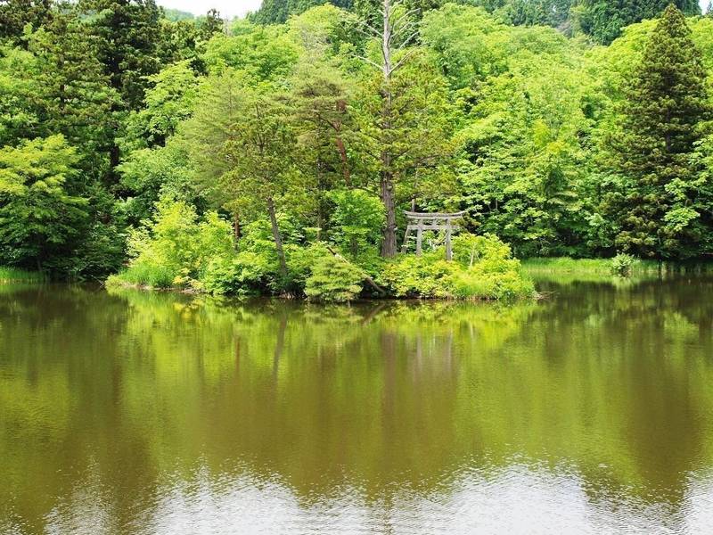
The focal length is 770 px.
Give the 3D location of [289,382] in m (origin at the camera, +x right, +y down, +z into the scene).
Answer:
(-1.07, 1.82, 12.26)

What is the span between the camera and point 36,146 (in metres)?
28.6

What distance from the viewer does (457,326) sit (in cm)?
1770

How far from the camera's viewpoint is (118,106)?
3494 cm

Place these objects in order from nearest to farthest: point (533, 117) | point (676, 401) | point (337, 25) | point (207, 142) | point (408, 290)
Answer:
point (676, 401) → point (408, 290) → point (207, 142) → point (533, 117) → point (337, 25)

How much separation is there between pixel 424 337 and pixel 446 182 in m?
8.85

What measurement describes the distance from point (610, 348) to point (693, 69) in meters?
20.6

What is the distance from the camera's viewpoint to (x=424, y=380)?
12.4 meters

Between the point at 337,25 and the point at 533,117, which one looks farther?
the point at 337,25

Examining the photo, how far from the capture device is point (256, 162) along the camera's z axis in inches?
888

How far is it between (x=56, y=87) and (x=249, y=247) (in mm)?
12913

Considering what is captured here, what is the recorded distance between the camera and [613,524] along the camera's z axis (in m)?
6.97

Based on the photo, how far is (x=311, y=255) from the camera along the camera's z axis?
23031 millimetres

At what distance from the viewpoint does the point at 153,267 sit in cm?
2667

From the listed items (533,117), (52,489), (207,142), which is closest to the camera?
(52,489)

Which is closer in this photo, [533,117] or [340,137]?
[340,137]

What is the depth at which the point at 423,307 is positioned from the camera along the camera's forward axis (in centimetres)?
2131

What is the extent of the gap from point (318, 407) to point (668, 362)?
665 centimetres

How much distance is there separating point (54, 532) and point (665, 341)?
41.2 ft

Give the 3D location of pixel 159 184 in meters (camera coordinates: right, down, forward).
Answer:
(-8.06, -3.40, 31.58)

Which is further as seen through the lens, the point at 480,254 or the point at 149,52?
the point at 149,52

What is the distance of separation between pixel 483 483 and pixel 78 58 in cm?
2933

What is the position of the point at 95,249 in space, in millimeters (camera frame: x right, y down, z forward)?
(-10062, -705, 29844)
